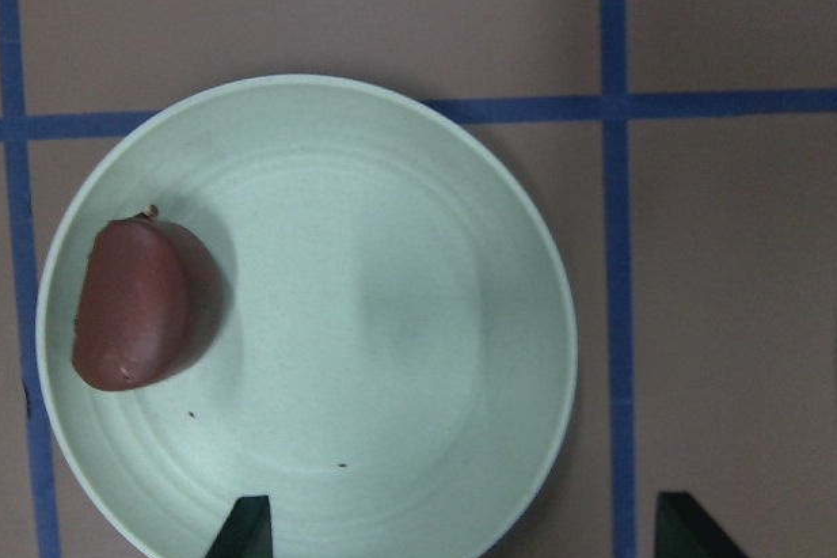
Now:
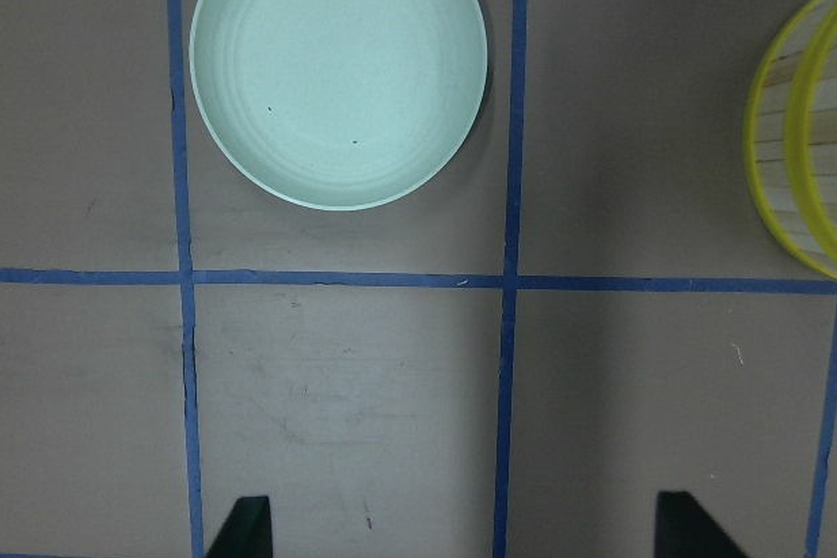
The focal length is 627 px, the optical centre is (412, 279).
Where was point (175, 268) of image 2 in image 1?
out of view
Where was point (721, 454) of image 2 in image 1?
out of view
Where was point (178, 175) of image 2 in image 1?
[39, 524]
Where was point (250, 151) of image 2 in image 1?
[156, 496]
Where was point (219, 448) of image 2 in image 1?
out of view
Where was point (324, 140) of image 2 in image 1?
[288, 463]
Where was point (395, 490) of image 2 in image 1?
out of view
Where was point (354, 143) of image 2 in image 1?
[340, 466]
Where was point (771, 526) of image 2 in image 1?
out of view
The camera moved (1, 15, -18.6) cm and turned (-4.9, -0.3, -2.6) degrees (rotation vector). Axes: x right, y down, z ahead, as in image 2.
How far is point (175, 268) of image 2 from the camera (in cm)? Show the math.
Match in image 1: out of view, so can't triangulate
Estimated depth: about 47.1 cm
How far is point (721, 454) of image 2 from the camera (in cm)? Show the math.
Match in image 1: out of view, so can't triangulate
Estimated depth: about 47.5 cm
